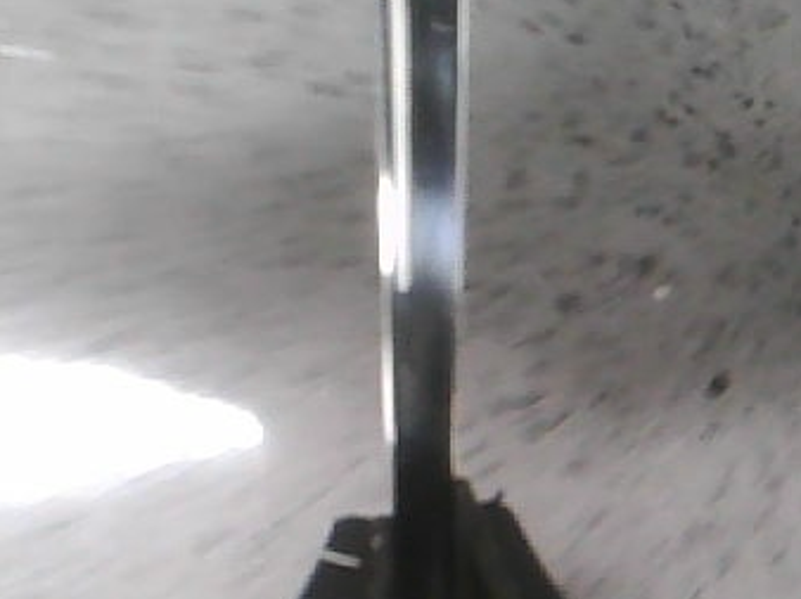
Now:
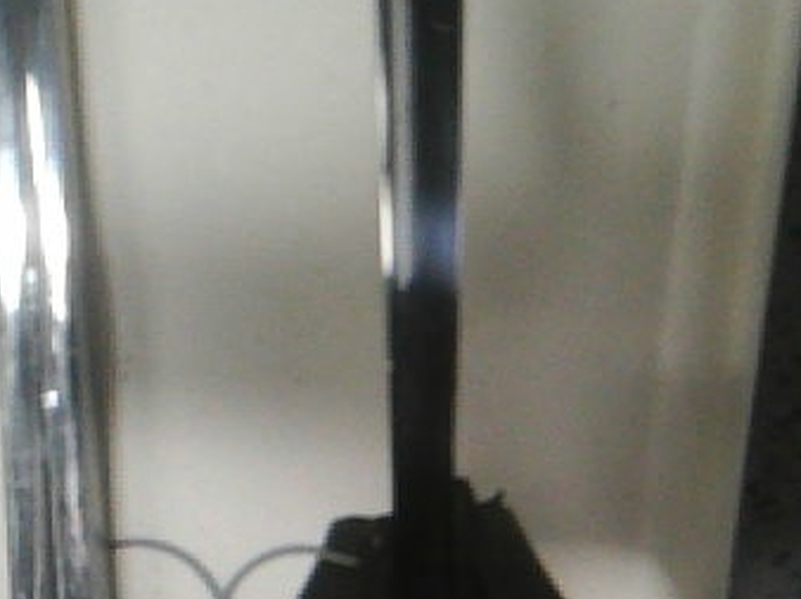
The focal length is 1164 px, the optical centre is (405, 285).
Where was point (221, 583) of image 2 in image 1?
out of view
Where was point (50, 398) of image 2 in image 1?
out of view
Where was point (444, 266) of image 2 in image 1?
moved
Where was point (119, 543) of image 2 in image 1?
out of view
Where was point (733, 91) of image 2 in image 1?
out of view
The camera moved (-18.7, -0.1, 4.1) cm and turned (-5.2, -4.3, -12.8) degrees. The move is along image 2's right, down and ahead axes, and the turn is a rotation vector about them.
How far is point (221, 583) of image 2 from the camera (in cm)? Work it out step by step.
In image 1: out of view, so can't triangulate
Estimated depth ~ 15.6 cm
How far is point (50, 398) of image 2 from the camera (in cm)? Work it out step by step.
In image 1: out of view, so can't triangulate
Estimated depth ~ 14.8 cm
